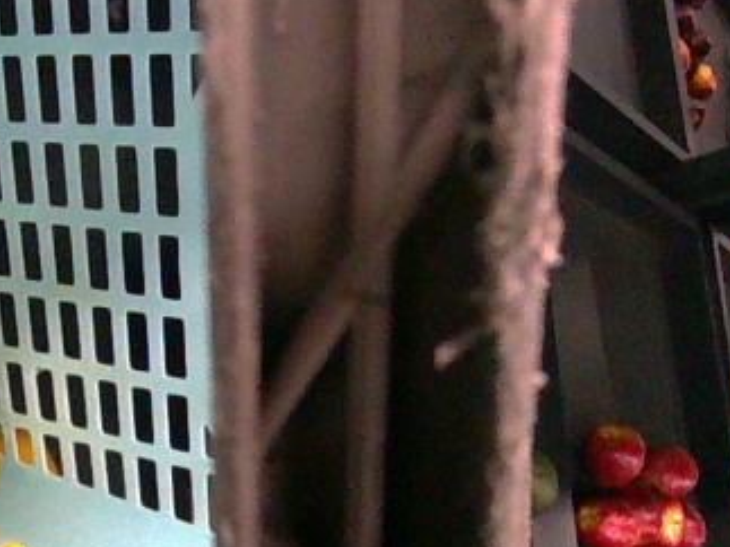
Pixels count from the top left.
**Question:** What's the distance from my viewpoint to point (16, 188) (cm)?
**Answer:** The range from the camera to point (16, 188) is 28.3 cm.

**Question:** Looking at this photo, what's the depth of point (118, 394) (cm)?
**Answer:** Along the camera's viewing axis, point (118, 394) is 28.2 cm out.

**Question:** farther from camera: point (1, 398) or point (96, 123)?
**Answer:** Between point (1, 398) and point (96, 123), the one lying at greater depth is point (1, 398).

